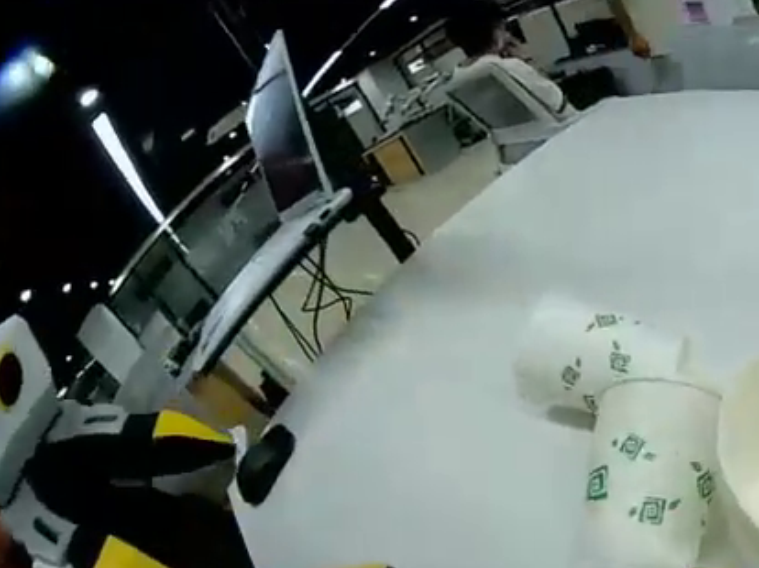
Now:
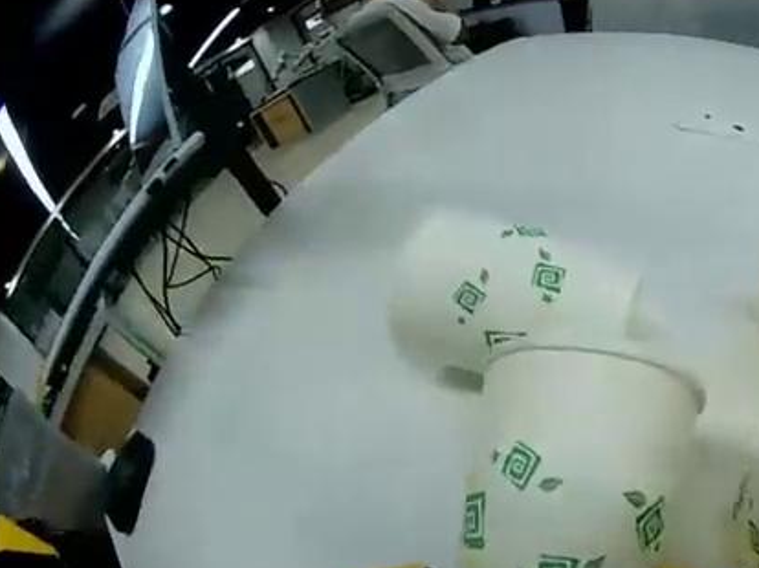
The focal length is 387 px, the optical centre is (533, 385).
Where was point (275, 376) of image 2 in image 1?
[412, 401]
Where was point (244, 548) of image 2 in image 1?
[370, 528]
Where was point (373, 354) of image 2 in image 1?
[495, 392]
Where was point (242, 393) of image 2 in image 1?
[380, 411]
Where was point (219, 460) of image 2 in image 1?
[354, 461]
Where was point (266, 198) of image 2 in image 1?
[400, 245]
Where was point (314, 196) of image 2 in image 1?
[442, 253]
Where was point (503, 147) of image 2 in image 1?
[602, 222]
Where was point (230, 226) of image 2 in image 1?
[345, 259]
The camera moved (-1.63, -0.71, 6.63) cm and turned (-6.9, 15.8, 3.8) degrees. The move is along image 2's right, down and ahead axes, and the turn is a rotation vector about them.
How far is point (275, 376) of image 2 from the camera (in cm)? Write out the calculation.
Match in image 1: (412, 401)
Lens distortion: too large to triangulate
Depth ≈ 22.8 cm
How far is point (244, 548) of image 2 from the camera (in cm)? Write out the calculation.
Match in image 1: (370, 528)
Lens distortion: too large to triangulate
Depth ≈ 16.8 cm
